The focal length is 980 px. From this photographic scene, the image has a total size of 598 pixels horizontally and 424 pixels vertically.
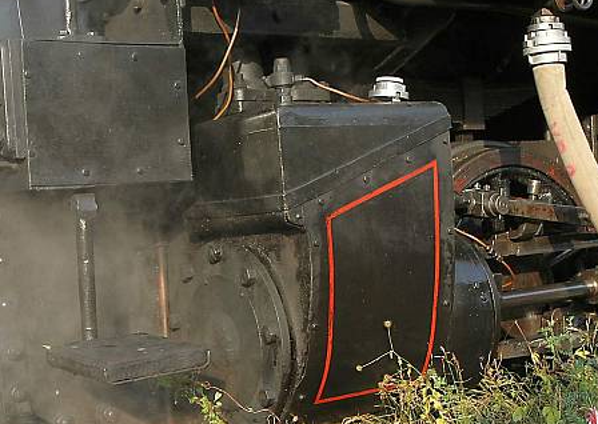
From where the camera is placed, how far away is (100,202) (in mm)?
3294

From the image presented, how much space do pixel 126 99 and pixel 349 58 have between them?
110cm

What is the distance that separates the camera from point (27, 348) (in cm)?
308

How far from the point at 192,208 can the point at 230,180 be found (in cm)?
25

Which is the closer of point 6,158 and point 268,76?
point 6,158

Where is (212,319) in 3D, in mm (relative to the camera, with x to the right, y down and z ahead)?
(-279, 348, 3149)

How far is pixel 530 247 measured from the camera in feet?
13.2

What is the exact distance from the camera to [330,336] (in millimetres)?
2942

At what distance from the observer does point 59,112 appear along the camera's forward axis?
2680 mm

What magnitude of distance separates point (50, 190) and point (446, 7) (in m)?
1.61

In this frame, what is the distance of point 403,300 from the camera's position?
3099mm

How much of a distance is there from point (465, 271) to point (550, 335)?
2.11 feet

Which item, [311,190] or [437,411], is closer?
[311,190]

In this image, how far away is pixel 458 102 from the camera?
4.27m

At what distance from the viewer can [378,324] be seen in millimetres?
3054

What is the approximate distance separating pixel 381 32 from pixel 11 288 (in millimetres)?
1594

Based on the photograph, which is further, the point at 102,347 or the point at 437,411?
the point at 437,411

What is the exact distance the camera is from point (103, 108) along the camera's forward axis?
109 inches

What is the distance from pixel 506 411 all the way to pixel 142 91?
5.64ft

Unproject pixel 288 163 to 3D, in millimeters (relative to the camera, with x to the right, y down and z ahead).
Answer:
(-30, -140, 2821)

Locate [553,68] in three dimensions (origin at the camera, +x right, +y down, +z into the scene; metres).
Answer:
(0.88, -0.50, 3.49)
